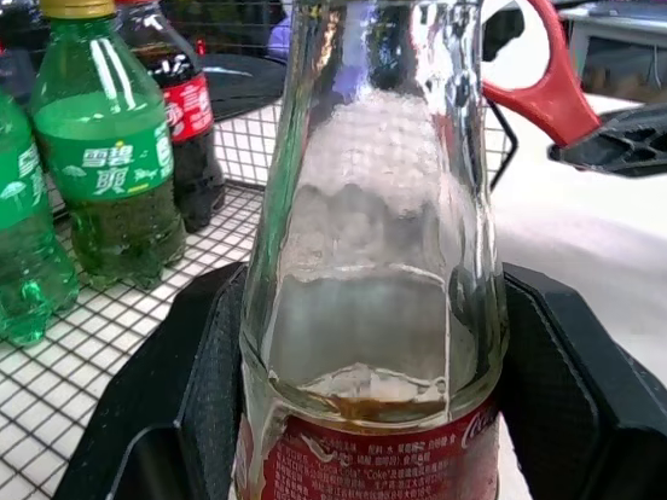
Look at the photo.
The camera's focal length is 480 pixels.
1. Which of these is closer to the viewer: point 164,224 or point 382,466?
point 382,466
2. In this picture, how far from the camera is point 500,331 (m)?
approx. 0.078 m
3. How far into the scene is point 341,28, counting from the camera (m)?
approx. 0.071 m
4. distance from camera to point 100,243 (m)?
approx. 0.258 m
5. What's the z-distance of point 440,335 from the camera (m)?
approx. 0.071 m
